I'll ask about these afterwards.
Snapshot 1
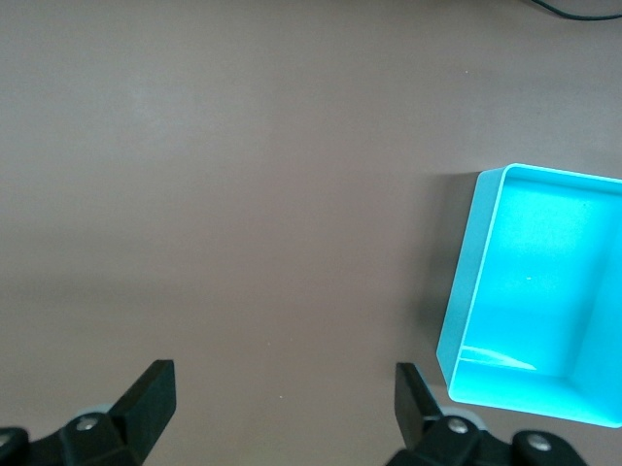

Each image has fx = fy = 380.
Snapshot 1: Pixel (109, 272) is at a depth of 598mm.
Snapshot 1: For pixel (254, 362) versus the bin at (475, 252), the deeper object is pixel (254, 362).
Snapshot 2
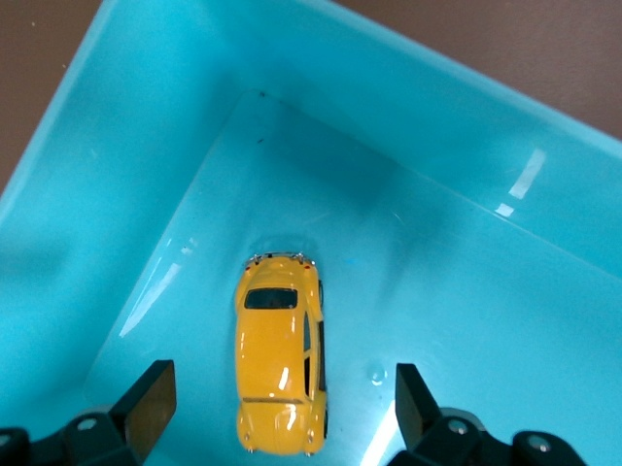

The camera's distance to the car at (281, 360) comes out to 185mm.
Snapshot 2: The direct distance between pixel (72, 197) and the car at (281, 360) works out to 117mm.
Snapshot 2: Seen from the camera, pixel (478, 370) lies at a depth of 201mm.
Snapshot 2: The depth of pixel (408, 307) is 207mm.
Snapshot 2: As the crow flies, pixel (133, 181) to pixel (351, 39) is 121mm.
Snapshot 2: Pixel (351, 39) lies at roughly 125mm from the camera.
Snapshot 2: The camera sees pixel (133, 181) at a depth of 180mm.
